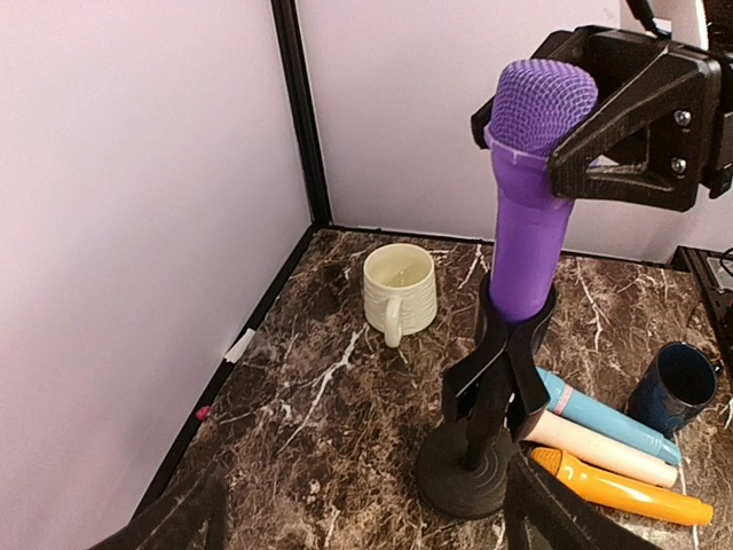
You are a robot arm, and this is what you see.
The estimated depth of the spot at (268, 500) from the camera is 36.9 cm.
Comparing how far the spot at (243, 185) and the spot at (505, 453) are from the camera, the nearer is the spot at (505, 453).
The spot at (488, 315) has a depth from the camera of 20.8 cm.
